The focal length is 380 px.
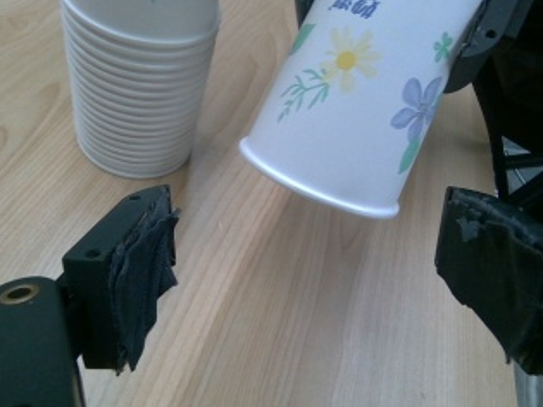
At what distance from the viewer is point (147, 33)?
0.509ft

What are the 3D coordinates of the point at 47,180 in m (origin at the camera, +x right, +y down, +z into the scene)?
(-0.127, -0.013, 0.210)

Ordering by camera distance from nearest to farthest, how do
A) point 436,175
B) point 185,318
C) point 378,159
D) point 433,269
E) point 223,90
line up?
point 378,159 < point 185,318 < point 433,269 < point 223,90 < point 436,175

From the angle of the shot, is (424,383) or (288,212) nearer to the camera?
(424,383)

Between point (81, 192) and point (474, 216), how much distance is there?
203 mm

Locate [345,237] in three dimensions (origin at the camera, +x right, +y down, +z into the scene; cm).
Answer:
(5.0, 2.3, 25.4)

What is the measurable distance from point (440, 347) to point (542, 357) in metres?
0.186

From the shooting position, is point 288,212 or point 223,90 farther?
point 223,90

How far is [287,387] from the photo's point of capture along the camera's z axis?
0.187 meters

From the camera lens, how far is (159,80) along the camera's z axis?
174mm

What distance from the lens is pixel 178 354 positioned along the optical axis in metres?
0.180

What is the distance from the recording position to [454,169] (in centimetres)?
33.6

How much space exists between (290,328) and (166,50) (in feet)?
0.500

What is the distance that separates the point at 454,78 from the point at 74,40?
0.158 meters

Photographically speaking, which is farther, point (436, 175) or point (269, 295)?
point (436, 175)

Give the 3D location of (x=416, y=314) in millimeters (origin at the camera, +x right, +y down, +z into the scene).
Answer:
(91, 70, 235)

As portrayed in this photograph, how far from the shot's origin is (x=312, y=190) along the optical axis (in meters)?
0.126

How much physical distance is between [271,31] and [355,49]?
286mm

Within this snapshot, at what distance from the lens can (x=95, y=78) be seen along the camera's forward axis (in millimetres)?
174

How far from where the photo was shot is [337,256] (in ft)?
0.796

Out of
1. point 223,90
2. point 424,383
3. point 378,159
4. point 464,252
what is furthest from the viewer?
point 223,90

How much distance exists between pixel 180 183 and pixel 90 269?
7.10 inches

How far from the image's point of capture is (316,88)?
123mm
